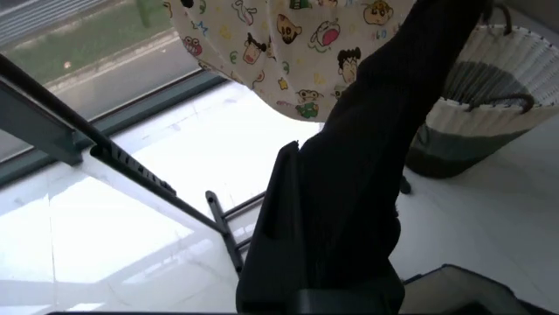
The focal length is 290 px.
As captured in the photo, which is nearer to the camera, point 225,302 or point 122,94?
point 225,302

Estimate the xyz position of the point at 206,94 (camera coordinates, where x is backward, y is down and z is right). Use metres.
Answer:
(-1.490, -0.340, -0.367)

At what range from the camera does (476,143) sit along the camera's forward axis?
0.89 m

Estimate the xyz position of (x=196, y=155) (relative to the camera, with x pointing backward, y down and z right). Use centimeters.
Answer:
(-132.9, -1.8, -37.5)

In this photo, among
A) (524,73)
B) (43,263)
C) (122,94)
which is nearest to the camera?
(524,73)

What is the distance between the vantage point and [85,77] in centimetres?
128.6

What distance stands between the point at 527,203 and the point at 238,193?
1110 mm

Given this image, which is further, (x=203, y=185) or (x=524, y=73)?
(x=203, y=185)

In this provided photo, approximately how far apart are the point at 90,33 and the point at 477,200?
1665 mm

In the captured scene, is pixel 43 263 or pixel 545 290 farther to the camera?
pixel 43 263

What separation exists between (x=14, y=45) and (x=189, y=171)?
2.645ft

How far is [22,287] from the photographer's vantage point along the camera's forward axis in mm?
1124

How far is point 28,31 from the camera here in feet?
3.48

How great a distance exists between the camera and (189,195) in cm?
124.0

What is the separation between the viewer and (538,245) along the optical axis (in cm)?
99.2

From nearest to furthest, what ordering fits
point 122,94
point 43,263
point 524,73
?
point 524,73 → point 43,263 → point 122,94

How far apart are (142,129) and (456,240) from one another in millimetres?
1462

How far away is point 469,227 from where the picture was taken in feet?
3.42

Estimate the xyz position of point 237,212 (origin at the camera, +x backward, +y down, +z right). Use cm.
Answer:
(-117.9, 21.8, -16.4)

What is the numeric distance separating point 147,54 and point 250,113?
1.791 feet

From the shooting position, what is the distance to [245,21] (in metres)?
0.47

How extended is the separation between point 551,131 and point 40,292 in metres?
2.13

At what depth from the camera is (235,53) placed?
20.71 inches
